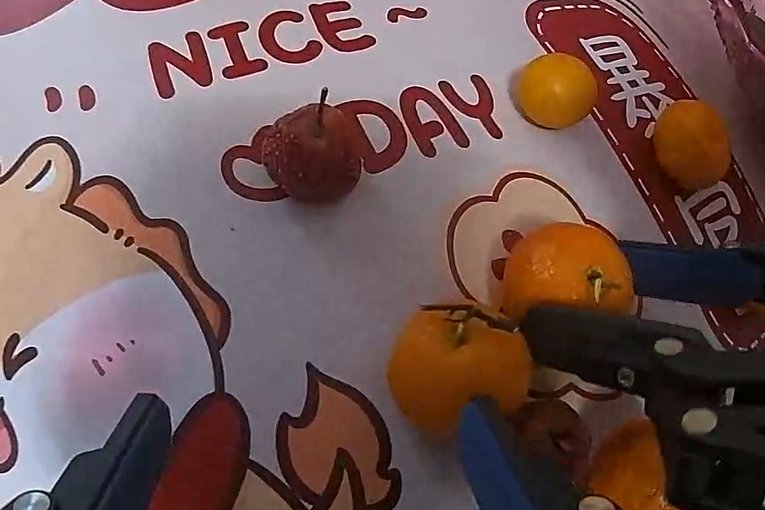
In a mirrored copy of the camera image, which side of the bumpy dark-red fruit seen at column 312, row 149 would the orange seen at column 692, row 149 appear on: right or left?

left

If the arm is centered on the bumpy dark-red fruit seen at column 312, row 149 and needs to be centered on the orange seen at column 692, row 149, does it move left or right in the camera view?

right

